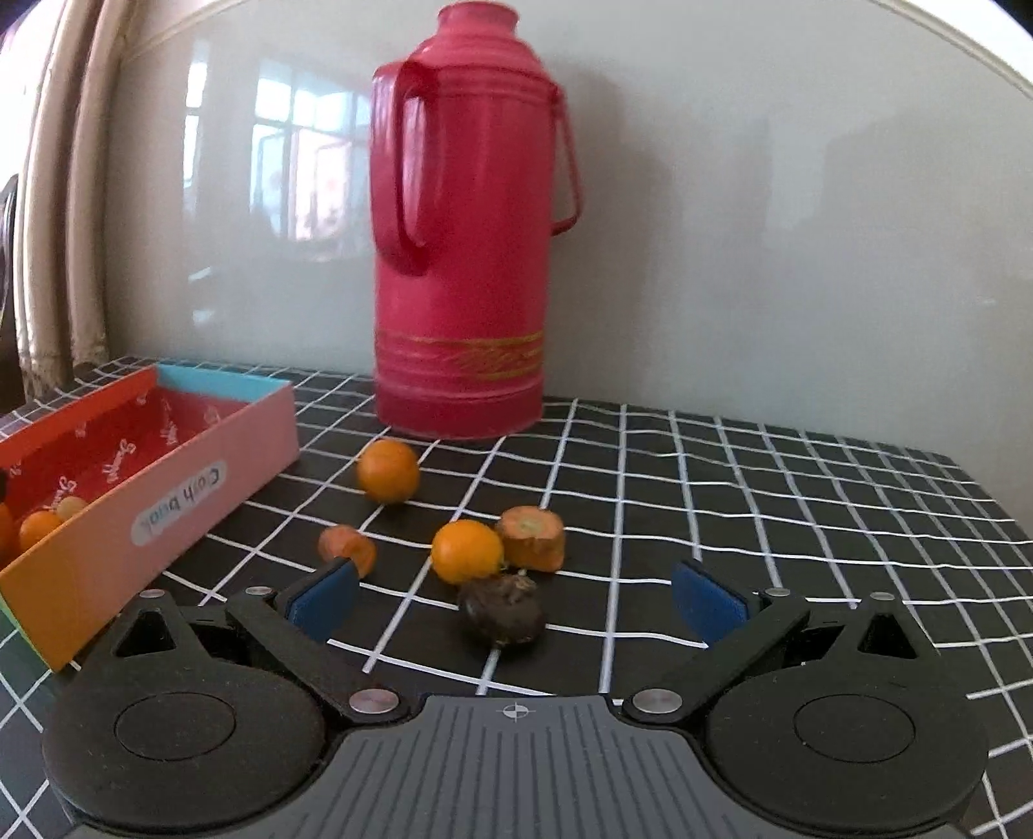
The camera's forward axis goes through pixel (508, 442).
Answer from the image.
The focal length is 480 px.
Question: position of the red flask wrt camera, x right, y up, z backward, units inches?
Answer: (-1.1, 8.7, -10.6)

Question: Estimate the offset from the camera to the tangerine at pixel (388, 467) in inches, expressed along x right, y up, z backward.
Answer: (-2.7, -0.5, -10.4)

